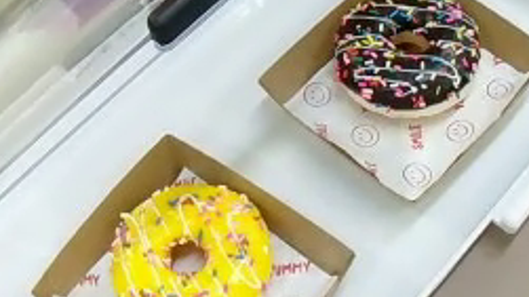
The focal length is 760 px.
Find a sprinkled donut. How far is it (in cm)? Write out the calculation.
Location: (407, 45)
Edge pixels: (336, 50), (479, 50)
Apparent size = 479 − 336 = 143 px
Real size ≈ 9.0 cm
Distance = focal length × real size / apparent size = 760 × 9.0 / 143 = 47.8 cm
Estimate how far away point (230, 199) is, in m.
0.436
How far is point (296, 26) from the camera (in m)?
0.534
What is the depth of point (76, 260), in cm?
43.9
